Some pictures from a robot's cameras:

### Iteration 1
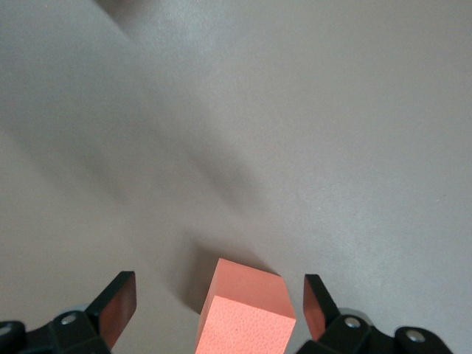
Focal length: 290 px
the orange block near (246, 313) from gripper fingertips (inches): 1.7

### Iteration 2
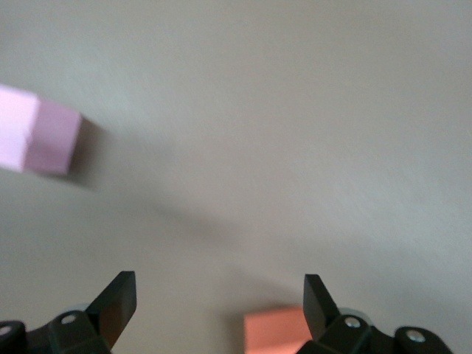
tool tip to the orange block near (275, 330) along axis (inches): 3.4
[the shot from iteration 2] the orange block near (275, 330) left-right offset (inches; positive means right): 1.7

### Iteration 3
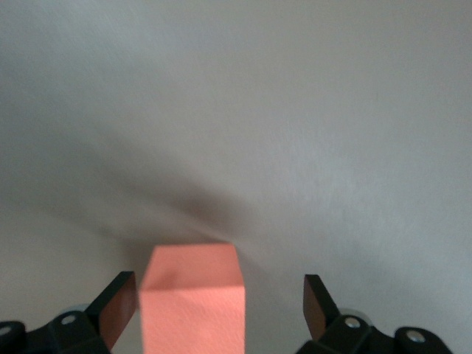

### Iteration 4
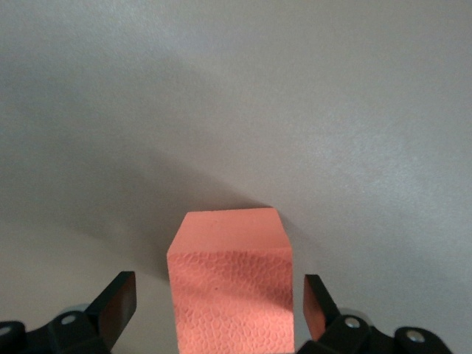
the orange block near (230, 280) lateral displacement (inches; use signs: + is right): 0.3
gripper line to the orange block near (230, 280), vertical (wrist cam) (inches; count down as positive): -0.7
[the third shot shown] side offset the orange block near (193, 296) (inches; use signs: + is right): -0.6
